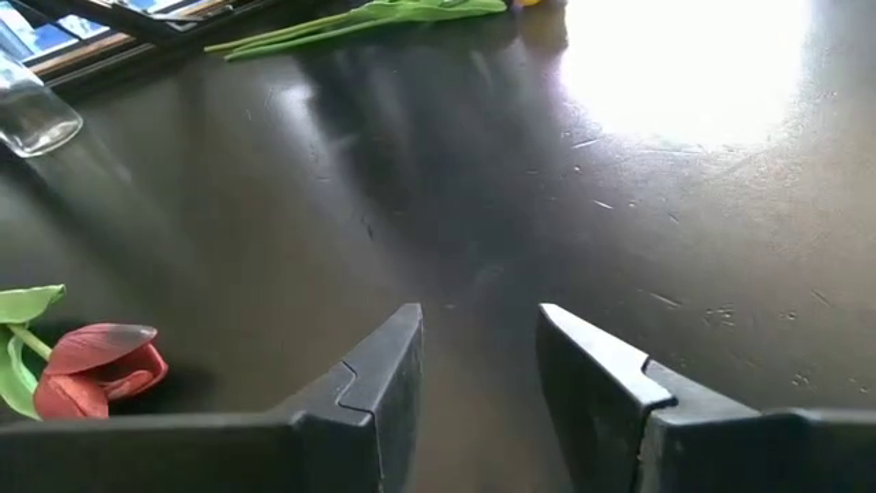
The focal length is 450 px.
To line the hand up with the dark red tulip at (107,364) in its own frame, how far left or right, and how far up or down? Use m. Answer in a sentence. The sideways and vertical offset from the gripper's axis to the dark red tulip at (107,364) is 0.153 meters left and 0.055 meters down.
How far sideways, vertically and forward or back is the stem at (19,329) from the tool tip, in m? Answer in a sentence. It needs 0.224 meters left, 0.060 meters down and 0.095 meters forward.
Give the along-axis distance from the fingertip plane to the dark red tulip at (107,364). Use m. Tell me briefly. About 0.059 meters.
